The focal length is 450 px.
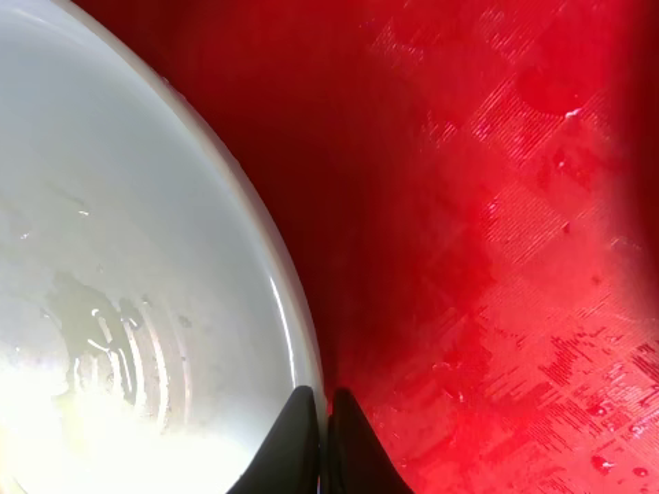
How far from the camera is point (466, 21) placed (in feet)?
0.242

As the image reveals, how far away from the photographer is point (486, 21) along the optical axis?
7.3 centimetres

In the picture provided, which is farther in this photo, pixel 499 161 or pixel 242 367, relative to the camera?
pixel 242 367

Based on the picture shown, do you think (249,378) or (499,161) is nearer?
(499,161)

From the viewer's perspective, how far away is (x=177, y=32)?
3.43 inches

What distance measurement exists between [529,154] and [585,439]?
0.194ft

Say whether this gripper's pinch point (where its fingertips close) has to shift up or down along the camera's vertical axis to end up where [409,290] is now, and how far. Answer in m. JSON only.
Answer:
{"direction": "up", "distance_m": 0.026}

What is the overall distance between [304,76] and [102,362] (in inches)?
3.49

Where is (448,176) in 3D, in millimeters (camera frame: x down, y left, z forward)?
(-13, -22, 82)

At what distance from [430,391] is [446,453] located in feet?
0.053

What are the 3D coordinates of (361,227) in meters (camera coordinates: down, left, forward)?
(-0.004, -0.006, 0.089)

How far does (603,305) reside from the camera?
0.082 m

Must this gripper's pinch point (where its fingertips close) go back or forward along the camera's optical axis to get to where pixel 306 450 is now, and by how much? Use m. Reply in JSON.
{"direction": "back", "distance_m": 0.025}

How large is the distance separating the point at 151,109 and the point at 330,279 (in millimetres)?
51

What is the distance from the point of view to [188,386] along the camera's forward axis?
109 mm

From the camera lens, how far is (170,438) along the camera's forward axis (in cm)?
11.6

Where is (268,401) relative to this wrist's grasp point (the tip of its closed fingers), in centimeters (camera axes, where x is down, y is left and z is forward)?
(0.2, 1.2, 1.0)

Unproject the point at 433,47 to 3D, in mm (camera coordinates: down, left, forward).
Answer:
(-34, -18, 76)

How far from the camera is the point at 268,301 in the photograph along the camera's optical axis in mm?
96

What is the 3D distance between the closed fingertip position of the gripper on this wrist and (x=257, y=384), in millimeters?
18

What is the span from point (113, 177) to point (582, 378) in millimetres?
106

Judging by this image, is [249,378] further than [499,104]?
Yes

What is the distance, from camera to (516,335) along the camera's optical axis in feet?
0.287

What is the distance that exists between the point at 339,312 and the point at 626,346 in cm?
5.5

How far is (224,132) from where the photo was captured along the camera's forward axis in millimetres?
91
